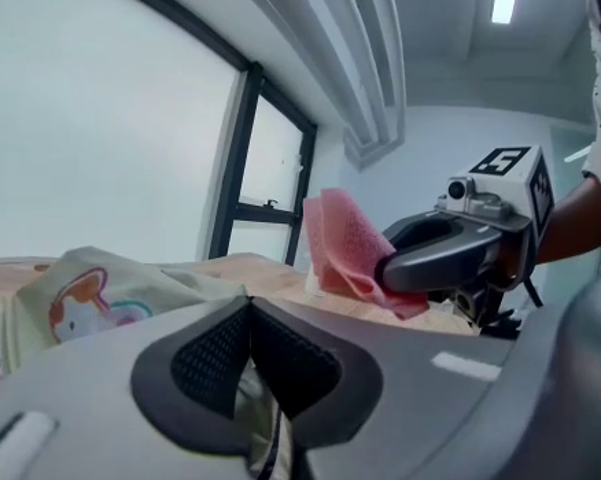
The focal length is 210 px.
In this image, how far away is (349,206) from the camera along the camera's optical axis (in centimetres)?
13.4

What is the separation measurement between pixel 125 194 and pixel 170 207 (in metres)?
0.220

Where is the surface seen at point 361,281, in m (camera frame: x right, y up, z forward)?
(0.040, -0.028, 0.142)

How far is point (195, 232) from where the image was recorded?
956 mm

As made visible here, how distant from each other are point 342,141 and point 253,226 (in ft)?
3.315

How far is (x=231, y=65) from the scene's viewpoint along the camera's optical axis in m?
0.816

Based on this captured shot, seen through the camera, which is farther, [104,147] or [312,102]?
[312,102]

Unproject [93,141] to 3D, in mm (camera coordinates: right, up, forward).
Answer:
(-690, 308, 422)

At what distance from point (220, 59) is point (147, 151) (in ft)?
2.117

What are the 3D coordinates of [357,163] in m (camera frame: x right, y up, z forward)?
(0.635, 0.786, 2.152)

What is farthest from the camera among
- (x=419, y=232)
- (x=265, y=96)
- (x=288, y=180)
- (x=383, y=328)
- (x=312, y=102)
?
(x=288, y=180)

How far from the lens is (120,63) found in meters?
0.380

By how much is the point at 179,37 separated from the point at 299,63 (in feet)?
2.086

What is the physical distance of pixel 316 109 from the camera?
1.354 m

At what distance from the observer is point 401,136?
78.01 inches

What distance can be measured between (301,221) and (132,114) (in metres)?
1.417

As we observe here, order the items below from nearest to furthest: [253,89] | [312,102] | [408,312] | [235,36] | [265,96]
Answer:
[408,312] < [235,36] < [253,89] < [265,96] < [312,102]

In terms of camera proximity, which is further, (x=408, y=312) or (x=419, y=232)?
(x=419, y=232)

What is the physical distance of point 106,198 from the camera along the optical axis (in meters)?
0.529

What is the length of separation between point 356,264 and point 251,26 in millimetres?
1072

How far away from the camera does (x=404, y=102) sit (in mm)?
1392

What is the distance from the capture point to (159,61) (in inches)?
19.80
